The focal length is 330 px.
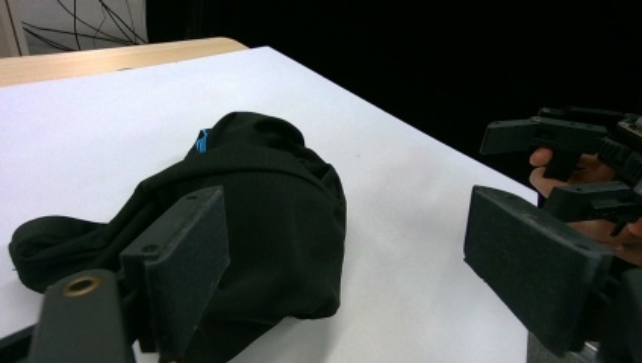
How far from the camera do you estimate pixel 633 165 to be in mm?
207

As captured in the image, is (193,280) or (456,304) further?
(456,304)

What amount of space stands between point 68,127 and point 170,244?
0.32m

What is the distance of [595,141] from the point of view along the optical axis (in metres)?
0.23

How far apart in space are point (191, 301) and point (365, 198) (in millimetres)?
286

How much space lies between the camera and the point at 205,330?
0.517 feet

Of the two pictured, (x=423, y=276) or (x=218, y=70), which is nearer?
(x=423, y=276)

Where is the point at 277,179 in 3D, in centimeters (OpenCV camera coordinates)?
(-2.2, -0.1, 17.5)

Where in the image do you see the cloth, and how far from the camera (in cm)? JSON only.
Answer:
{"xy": [265, 198], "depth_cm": 16.7}

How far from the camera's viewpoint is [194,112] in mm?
381

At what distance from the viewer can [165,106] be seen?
1.222 ft

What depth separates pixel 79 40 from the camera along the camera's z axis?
1476 millimetres

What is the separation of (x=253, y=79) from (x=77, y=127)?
0.25 metres

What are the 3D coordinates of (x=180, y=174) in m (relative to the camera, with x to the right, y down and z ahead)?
(-0.075, -0.003, 0.177)

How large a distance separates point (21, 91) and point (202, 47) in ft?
0.95

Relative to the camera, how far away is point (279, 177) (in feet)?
0.58

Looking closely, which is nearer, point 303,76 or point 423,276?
point 423,276

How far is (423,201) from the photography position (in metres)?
0.37
